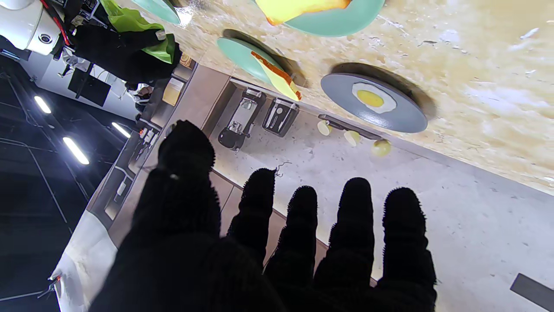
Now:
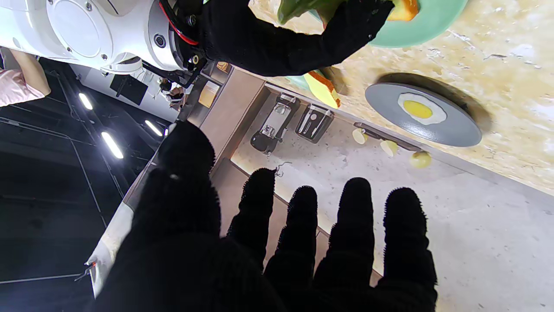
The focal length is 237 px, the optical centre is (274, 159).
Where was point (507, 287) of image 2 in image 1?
[462, 262]
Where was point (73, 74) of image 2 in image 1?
[27, 75]
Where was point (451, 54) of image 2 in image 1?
[389, 42]
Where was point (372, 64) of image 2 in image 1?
[323, 55]
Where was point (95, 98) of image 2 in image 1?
[53, 100]
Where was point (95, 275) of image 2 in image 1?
[60, 290]
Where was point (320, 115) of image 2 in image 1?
[286, 109]
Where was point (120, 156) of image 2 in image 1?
[86, 161]
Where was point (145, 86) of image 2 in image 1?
[108, 86]
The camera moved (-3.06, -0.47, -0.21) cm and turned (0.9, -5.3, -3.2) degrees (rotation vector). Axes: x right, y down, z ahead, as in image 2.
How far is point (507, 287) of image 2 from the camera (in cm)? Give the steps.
Same point in image 1: (462, 262)
Lens distortion: too large to triangulate
Estimated depth ~ 44.2 cm
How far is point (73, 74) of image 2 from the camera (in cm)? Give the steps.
Same point in image 1: (27, 75)
Lens distortion: too large to triangulate
Estimated depth ~ 511.0 cm
